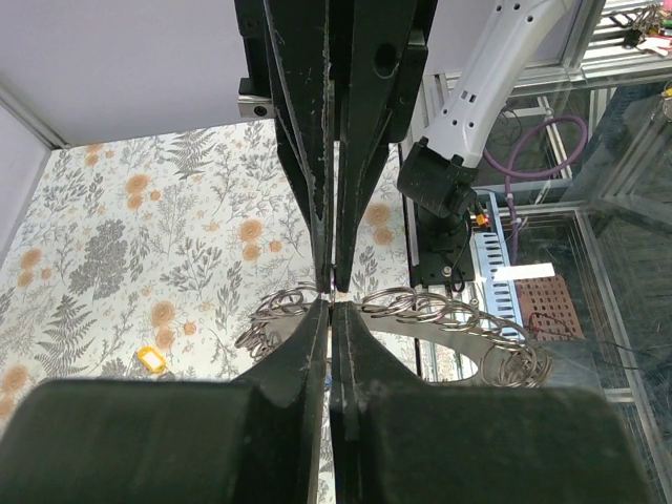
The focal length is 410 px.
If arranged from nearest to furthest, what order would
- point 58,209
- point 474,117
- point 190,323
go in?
1. point 474,117
2. point 190,323
3. point 58,209

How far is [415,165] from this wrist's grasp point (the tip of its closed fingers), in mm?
365

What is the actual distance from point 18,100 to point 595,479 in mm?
1037

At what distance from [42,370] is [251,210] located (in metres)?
0.390

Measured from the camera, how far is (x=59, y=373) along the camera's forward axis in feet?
1.946

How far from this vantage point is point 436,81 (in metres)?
0.734

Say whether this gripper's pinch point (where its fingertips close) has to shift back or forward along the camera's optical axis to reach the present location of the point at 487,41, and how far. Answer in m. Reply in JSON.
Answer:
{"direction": "forward", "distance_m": 0.267}

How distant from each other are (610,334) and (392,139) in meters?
0.449

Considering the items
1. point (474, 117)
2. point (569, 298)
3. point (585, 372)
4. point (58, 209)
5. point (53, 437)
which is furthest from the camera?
point (58, 209)

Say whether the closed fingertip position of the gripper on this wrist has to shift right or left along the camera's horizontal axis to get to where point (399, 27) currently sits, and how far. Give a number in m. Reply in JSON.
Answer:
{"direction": "right", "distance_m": 0.022}

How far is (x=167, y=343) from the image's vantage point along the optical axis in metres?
0.582

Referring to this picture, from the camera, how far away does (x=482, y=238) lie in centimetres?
57.2

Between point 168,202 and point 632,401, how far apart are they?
72.3 cm

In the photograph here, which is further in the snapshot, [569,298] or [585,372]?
[569,298]

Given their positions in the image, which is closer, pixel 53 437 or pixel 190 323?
pixel 53 437

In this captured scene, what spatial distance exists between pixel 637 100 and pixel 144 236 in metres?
0.840

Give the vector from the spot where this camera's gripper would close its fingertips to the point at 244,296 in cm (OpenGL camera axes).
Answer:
(-13.4, -3.8, -44.7)

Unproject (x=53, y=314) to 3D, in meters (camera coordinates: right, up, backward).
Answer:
(-0.454, -0.090, -0.642)

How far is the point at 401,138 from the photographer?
18.8cm

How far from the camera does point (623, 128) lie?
641 mm

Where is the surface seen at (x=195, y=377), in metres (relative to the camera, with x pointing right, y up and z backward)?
(-0.193, -0.162, -0.551)

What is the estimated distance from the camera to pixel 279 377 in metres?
0.078

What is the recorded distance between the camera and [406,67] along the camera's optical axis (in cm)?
15.7

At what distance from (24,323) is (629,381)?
851 millimetres

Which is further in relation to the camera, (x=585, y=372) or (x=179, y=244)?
(x=179, y=244)

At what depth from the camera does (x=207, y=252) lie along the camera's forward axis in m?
0.645

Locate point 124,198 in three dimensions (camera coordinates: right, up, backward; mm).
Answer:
(-387, 106, -734)
